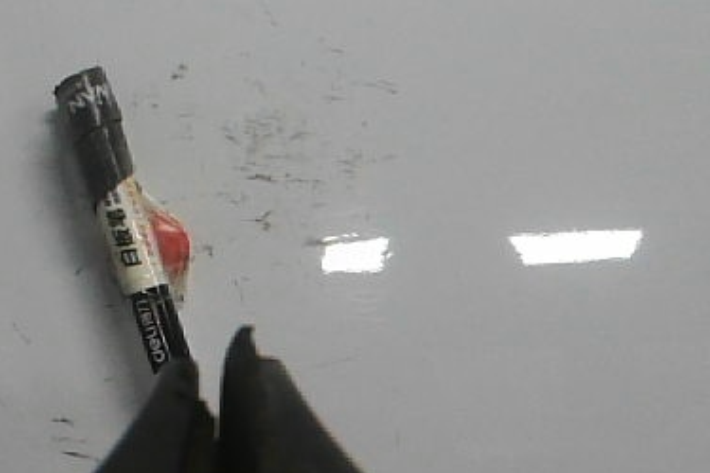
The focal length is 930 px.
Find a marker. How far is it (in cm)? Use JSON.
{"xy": [88, 105], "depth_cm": 32.0}
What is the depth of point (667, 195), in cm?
34.4
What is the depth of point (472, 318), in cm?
34.6
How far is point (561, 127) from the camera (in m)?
0.348
